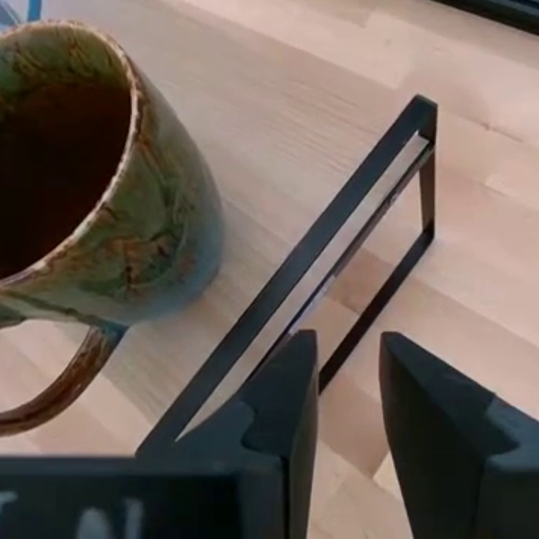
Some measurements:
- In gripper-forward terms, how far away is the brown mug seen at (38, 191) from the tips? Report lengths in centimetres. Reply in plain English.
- For the fingertips to be even with the brown mug seen at (38, 191), the arm must advance 12.1 centimetres.
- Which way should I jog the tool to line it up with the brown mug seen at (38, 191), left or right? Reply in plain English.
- With the gripper as reference, the brown mug seen at (38, 191) sits to the left.
